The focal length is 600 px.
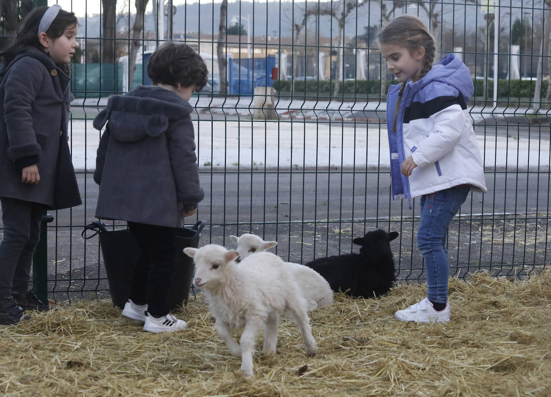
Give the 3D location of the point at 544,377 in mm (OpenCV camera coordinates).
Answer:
(1409, 936, 3141)

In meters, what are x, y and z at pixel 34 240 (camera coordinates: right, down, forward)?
(-1.72, 0.30, 4.29)

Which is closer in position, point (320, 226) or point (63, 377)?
point (63, 377)

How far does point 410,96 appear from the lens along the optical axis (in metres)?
4.23

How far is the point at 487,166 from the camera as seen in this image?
16.2 meters

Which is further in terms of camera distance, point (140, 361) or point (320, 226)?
point (320, 226)

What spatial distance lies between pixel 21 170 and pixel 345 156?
566 inches

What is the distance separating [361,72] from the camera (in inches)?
2000

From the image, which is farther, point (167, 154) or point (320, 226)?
point (320, 226)

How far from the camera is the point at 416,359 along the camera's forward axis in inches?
136

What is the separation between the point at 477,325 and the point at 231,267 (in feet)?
6.40

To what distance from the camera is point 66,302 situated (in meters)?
4.77

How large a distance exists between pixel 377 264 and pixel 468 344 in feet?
4.47

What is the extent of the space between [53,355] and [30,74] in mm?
1785

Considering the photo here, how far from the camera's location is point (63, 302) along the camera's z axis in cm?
477

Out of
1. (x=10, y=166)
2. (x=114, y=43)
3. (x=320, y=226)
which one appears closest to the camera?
(x=10, y=166)

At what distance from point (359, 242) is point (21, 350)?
2.76 metres

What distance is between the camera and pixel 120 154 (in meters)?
3.96

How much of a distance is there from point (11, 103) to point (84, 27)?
1652 millimetres

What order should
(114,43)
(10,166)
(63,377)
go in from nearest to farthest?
(63,377), (10,166), (114,43)

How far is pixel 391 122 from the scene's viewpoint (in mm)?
4465

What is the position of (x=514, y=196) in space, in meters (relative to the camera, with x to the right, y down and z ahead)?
(4.56, -0.04, 11.45)

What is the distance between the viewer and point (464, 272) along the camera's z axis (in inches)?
235
